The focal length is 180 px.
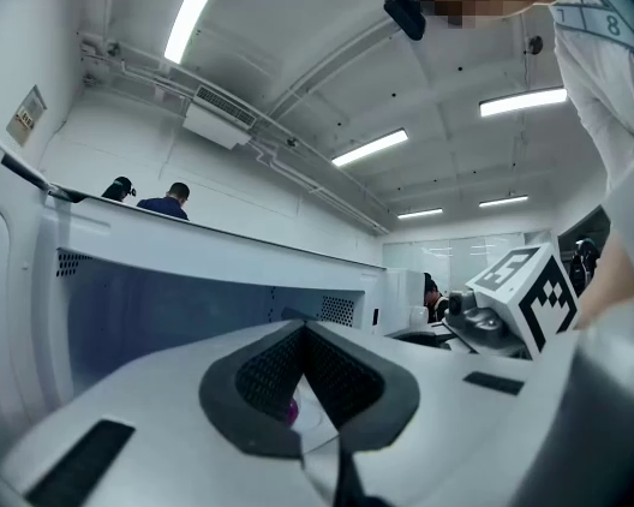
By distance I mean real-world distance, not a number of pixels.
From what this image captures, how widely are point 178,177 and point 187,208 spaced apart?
47.6 cm

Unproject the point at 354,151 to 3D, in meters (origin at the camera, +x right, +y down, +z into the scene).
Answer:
(0.549, -1.415, 2.303)

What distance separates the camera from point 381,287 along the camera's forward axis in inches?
9.99

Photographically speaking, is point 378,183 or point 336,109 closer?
point 336,109

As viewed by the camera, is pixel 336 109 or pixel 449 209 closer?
pixel 336 109

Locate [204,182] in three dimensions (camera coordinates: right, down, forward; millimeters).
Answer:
(-1677, -1053, 2299)

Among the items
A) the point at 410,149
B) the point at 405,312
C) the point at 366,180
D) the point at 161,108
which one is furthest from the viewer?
the point at 366,180

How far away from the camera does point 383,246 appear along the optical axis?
6024mm

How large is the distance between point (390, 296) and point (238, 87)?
9.994 ft

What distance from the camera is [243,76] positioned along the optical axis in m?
1.626

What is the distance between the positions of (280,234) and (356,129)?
239.3 cm

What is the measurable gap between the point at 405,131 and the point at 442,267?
432.0 cm

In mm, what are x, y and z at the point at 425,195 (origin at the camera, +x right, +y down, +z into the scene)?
(3021, -1551, 4487)

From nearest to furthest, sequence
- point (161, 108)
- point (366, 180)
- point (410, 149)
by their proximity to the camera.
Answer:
point (161, 108) → point (410, 149) → point (366, 180)

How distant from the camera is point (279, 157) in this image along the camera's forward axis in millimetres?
2906

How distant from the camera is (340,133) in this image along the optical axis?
9.612ft

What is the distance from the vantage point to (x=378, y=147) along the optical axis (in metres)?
2.150

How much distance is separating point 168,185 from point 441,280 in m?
6.520

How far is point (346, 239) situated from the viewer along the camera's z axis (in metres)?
4.896

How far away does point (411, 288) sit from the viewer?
0.824ft

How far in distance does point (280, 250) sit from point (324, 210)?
13.903 feet

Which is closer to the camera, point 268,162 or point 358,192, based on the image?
point 268,162

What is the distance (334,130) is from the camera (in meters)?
2.839
